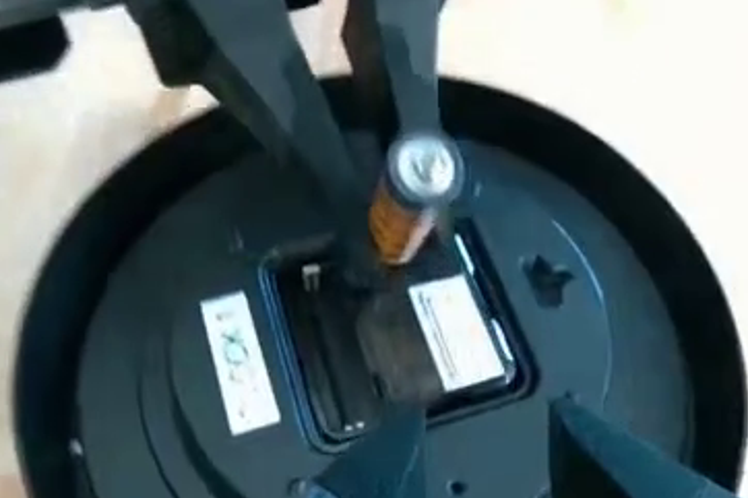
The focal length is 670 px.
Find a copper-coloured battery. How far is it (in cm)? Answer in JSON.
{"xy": [422, 180], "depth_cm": 12.0}
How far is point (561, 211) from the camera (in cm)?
22.3
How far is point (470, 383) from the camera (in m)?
0.18
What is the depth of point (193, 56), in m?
0.16
